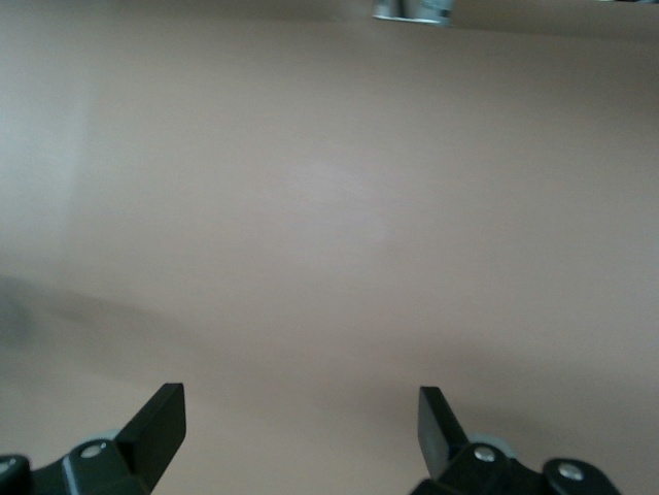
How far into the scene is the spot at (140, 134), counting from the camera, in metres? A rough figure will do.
Somewhere near 0.55m.
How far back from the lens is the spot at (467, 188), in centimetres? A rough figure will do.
Roughly 45cm.
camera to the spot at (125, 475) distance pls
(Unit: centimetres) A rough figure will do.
Around 10cm.
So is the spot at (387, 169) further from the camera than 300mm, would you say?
Yes
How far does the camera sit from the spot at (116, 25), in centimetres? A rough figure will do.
Maybe 56cm.
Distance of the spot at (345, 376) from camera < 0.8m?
Yes
